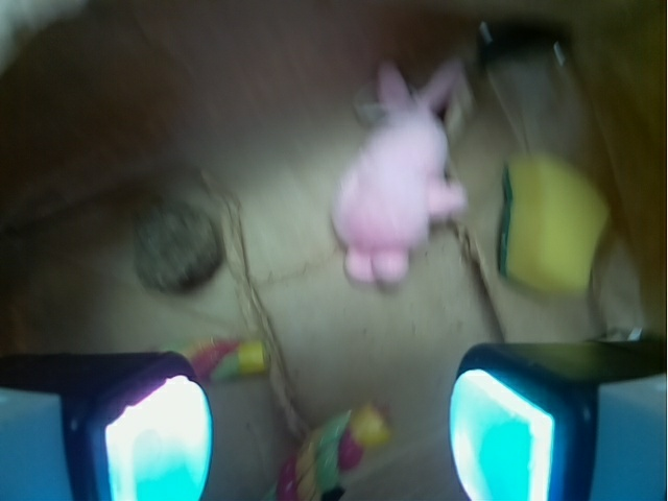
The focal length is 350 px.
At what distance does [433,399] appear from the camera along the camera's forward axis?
164mm

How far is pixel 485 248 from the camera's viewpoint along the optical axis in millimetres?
170

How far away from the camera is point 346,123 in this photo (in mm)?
175

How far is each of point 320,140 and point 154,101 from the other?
3.06 inches

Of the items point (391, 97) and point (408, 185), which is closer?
point (408, 185)

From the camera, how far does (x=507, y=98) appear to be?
0.178 m

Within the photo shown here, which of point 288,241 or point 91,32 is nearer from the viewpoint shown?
point 91,32

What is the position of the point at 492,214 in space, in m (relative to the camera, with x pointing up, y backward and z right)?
(0.021, -0.176, 0.091)

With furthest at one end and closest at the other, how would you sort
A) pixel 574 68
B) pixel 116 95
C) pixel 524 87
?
pixel 524 87 > pixel 574 68 > pixel 116 95

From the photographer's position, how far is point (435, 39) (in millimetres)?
164

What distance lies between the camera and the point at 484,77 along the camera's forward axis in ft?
0.589

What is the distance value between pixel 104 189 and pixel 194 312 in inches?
2.72

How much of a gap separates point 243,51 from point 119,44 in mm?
47

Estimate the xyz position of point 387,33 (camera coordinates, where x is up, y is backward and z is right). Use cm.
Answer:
(10.1, -15.3, 3.2)

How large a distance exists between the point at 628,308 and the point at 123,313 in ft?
0.792

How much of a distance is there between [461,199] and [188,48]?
11.9cm

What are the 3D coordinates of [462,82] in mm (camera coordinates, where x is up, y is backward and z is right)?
(78, -150, 65)

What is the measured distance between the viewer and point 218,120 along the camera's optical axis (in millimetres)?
155

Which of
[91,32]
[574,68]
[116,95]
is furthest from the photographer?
[574,68]

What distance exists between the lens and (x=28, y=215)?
0.137 m

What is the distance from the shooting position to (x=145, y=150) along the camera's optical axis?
0.150 m

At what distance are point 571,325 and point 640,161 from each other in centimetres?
8.5
